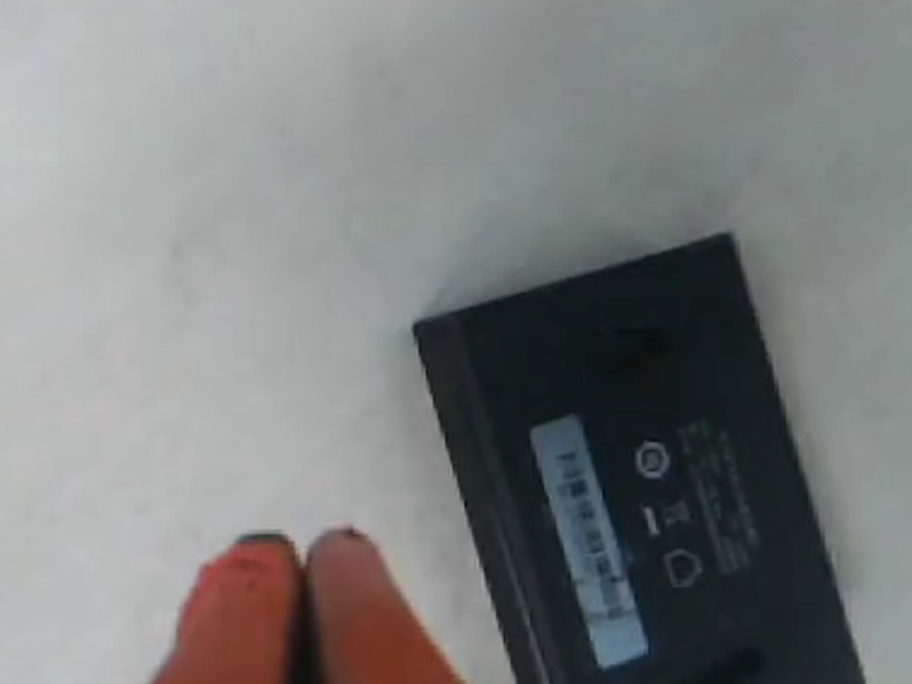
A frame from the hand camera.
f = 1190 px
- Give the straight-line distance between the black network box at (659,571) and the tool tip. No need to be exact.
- 9 centimeters
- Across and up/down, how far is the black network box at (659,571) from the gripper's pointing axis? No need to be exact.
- right by 6 centimeters and down by 4 centimeters
